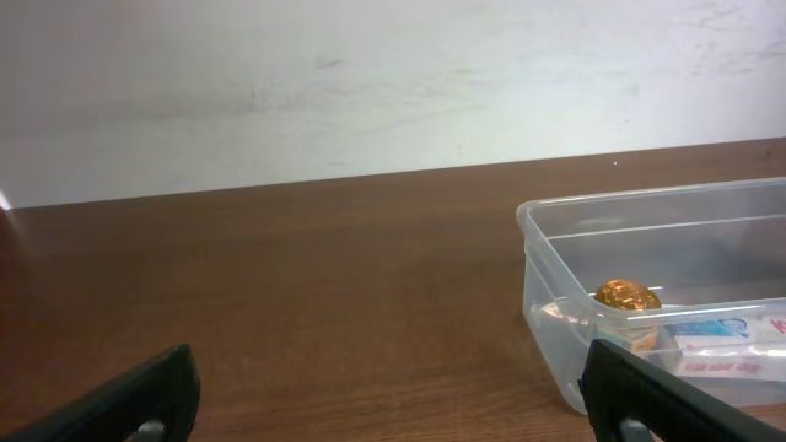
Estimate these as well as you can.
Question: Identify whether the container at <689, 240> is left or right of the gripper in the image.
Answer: right

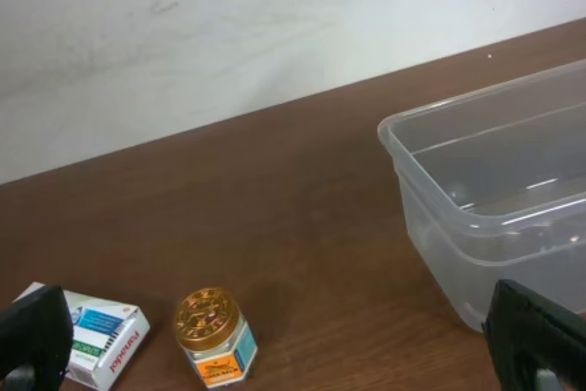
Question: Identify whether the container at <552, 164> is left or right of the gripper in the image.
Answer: right

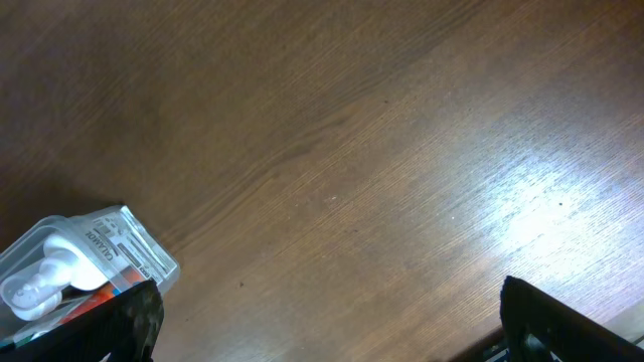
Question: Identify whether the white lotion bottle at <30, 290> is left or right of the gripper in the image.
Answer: left

